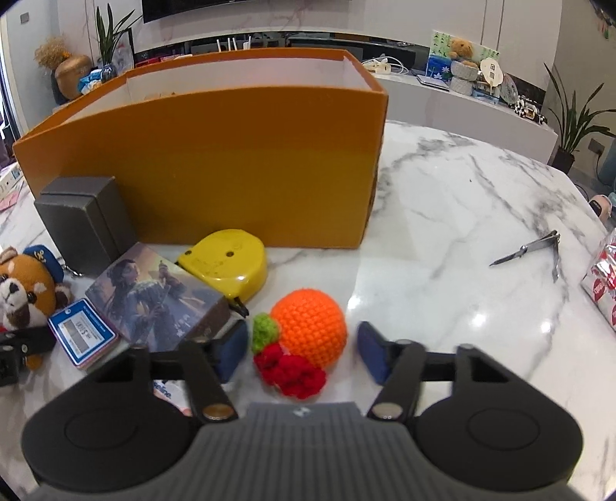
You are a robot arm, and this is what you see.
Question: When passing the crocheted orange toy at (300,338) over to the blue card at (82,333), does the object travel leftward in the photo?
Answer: Yes.

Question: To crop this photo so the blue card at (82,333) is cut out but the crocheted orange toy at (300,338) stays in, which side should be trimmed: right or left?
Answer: Left.

